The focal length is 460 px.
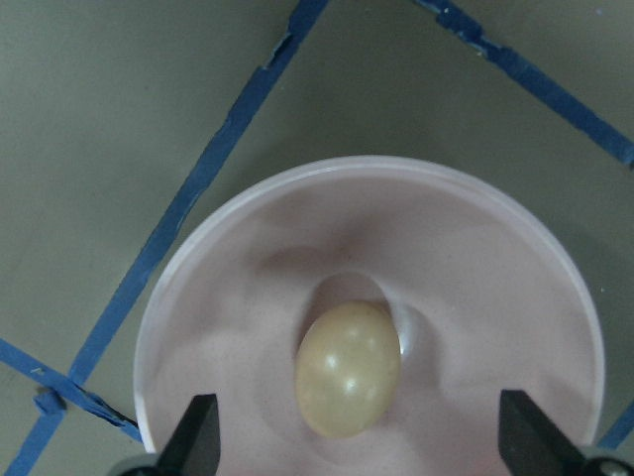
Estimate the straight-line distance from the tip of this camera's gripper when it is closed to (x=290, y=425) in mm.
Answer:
56

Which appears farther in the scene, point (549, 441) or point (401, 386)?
point (401, 386)

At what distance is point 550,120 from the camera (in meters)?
0.202

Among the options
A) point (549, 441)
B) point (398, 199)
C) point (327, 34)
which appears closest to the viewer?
point (549, 441)

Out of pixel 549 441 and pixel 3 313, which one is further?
pixel 3 313

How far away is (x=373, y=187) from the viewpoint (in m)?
0.167

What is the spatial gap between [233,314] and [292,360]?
0.035 metres

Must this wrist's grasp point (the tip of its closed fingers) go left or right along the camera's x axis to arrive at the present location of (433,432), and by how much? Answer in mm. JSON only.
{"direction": "right", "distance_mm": 36}

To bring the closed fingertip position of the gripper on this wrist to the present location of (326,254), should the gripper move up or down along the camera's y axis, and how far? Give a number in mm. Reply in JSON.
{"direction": "up", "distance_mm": 51}

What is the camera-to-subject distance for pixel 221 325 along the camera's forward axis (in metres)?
0.193

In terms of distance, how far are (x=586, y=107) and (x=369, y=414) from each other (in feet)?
0.531

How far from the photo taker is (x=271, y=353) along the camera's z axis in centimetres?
20.5

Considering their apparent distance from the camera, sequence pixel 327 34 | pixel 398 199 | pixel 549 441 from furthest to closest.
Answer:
pixel 327 34, pixel 398 199, pixel 549 441

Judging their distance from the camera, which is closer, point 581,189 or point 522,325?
point 522,325

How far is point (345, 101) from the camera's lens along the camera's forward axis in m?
0.199

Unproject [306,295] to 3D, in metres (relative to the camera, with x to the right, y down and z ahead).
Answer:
(-0.007, 0.026, 0.204)

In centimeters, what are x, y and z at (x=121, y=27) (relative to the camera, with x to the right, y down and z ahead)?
(-8.4, -8.8, 19.1)

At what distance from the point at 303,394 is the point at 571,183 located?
5.90 inches

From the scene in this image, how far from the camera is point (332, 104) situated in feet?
0.652

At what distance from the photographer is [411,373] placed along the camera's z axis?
8.18 inches

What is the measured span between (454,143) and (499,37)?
0.158 ft

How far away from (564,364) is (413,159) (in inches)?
3.95

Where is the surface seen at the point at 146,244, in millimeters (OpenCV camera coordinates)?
(-79, 3, 206)

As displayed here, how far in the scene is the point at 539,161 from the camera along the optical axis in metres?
0.205

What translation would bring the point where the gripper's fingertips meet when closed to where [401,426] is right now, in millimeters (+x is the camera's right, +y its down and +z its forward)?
(24, 26, 43)

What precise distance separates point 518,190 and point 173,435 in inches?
6.71

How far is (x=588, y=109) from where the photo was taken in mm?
202
